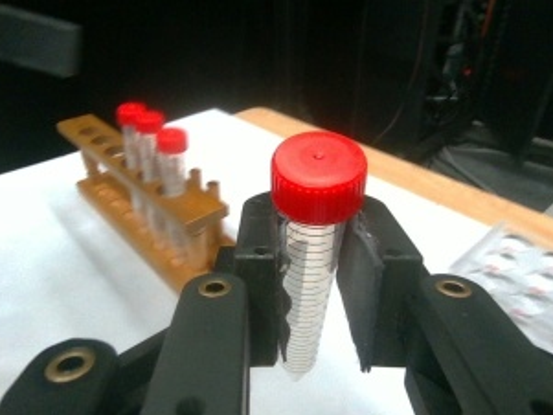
What depth does the camera see the tube located at 313,261 at? The camera is 8.5 cm from the tube located at 313,261.
What depth does the camera see the spot at 353,272 at? The camera is 8.6 cm from the spot at 353,272.
What depth does the camera see the spot at 406,303 at? The camera is 7.4 cm from the spot at 406,303.
What depth does the camera see the spot at 30,272 at? The camera is 34.2 cm from the spot at 30,272.
